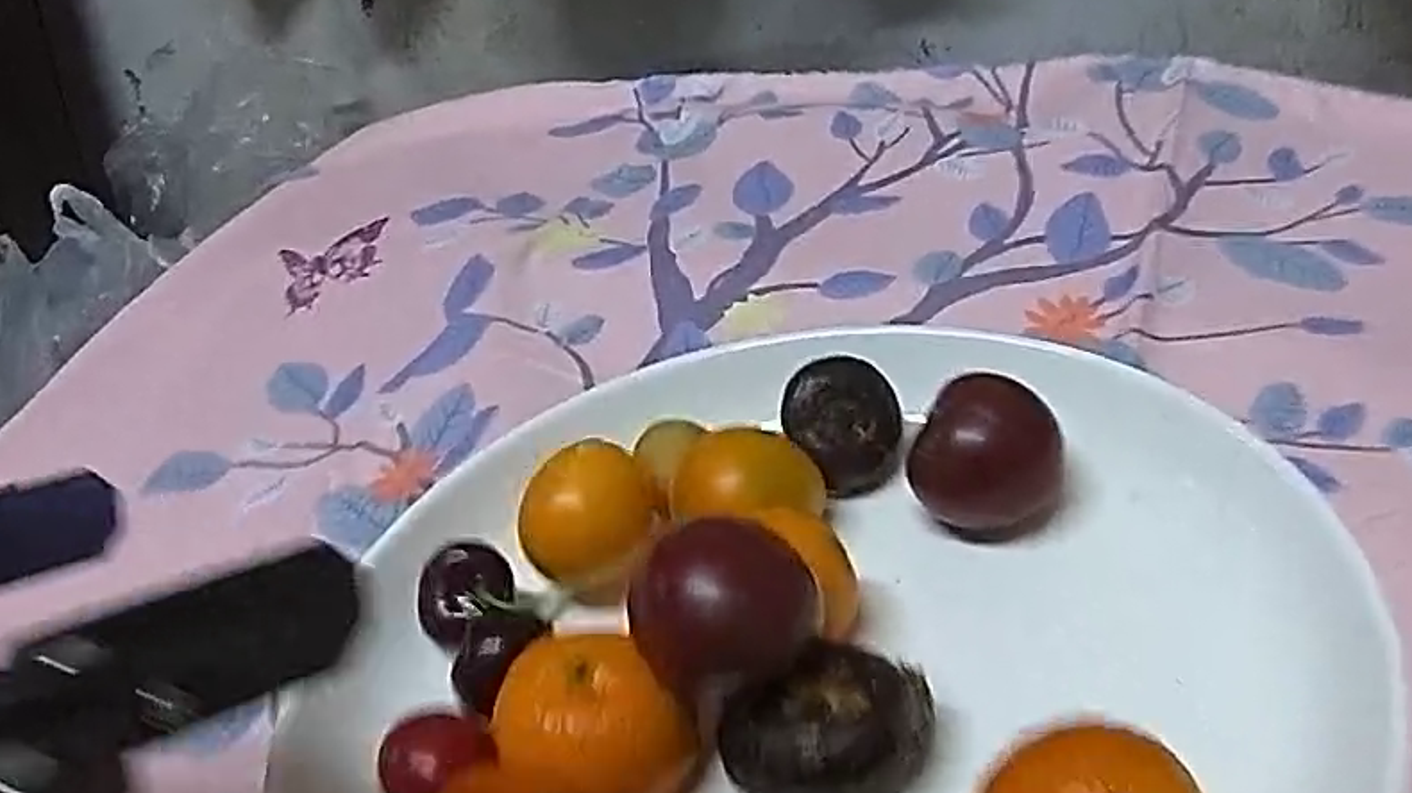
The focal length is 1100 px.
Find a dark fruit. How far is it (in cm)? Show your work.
Position in the image: (832, 740)
Edges: (743, 792), (923, 675)
Size in the image = sqrt((923 - 743)^2 + (792 - 675)^2) = 215 px
Real size: about 4.4 cm
Depth = focal length * real size / size in the image = 1100 * 4.4 / 215 = 22.5 cm
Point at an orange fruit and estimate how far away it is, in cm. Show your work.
Position in the image: (583, 724)
Edges: (511, 667), (686, 784)
Size in the image = sqrt((686 - 511)^2 + (784 - 667)^2) = 211 px
Real size: about 4.4 cm
Depth = focal length * real size / size in the image = 1100 * 4.4 / 211 = 22.9 cm
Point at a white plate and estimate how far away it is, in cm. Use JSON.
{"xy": [1200, 595], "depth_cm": 25.8}
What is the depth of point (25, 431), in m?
0.404
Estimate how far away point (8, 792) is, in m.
0.085
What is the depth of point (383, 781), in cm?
22.6
